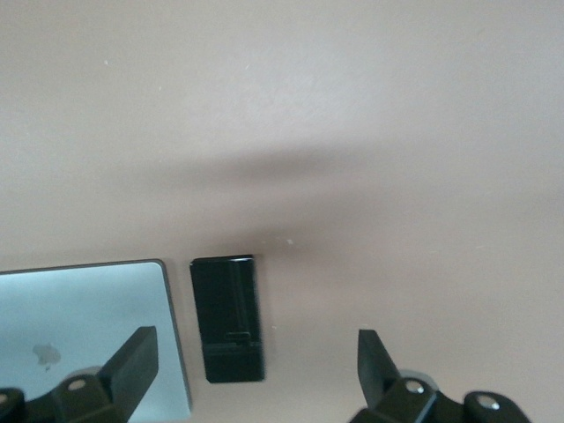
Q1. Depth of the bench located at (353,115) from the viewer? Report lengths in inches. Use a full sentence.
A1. Looking through the camera, the bench located at (353,115) is about 13.6 inches away.

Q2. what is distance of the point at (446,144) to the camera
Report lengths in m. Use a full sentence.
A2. Measured from the camera, the point at (446,144) is 0.353 meters away.

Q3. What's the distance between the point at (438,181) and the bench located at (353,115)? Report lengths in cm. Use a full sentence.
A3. A straight line from the point at (438,181) to the bench located at (353,115) would be 11.6 centimeters long.

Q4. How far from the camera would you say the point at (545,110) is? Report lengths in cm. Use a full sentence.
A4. The estimated depth of the point at (545,110) from the camera is 34.5 centimeters.

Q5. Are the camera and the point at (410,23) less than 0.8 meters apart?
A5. Yes.

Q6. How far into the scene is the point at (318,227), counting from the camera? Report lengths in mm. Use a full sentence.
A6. The range from the camera to the point at (318,227) is 374 millimeters.

